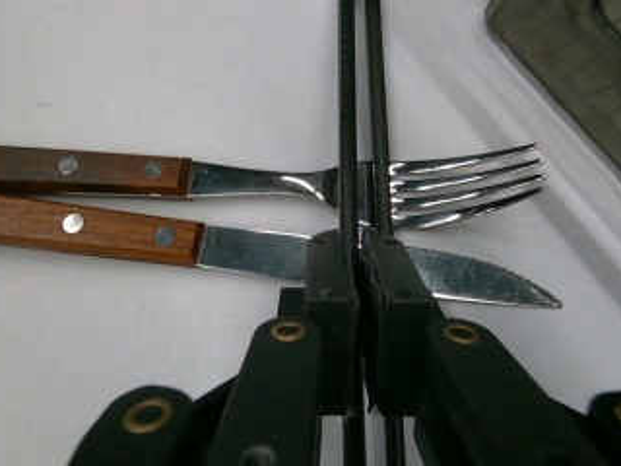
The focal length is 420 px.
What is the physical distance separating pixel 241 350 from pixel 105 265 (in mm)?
50

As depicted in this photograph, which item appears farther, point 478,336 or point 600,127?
point 600,127

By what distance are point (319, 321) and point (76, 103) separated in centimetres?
13.0

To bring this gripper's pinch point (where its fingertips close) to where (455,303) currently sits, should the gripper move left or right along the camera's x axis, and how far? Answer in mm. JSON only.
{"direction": "right", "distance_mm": 34}

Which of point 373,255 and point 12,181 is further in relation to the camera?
point 12,181

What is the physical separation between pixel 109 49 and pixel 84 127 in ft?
0.116

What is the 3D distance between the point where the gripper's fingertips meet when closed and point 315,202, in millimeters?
29

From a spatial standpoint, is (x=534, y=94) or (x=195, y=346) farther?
(x=534, y=94)

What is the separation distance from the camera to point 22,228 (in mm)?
120

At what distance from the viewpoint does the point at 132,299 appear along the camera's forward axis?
12.4 cm

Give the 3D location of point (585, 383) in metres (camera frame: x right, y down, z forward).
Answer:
(0.076, 0.042, 0.116)

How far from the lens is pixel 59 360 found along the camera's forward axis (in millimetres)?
118

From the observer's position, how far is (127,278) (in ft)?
0.416

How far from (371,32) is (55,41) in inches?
4.78

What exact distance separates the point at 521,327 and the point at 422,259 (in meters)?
0.034

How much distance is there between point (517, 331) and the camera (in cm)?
12.1

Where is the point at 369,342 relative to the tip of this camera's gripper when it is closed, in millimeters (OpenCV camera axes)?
(3, 15, -31)

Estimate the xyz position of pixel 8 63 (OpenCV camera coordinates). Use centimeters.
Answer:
(-11.4, -6.4, 15.7)

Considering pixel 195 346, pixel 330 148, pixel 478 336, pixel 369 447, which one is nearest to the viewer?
pixel 478 336

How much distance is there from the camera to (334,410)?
75 mm

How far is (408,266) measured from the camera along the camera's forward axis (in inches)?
3.22

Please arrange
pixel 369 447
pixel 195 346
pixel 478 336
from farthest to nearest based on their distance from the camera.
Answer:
1. pixel 195 346
2. pixel 369 447
3. pixel 478 336

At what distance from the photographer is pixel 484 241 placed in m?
0.132

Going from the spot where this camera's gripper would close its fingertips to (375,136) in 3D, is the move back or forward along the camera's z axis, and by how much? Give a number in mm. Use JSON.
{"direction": "forward", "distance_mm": 25}

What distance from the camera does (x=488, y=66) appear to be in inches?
6.15

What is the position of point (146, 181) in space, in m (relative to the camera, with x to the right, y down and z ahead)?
(-0.050, -0.016, 0.128)

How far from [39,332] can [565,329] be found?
0.499 feet
